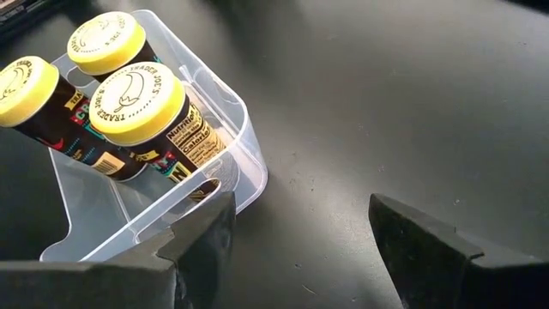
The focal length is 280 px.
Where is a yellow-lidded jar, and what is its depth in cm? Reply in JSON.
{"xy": [146, 115], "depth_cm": 13.8}
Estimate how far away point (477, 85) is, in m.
0.23
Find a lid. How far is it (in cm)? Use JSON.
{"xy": [105, 43], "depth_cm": 17.6}
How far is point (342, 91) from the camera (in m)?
0.26
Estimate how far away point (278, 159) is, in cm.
24.2
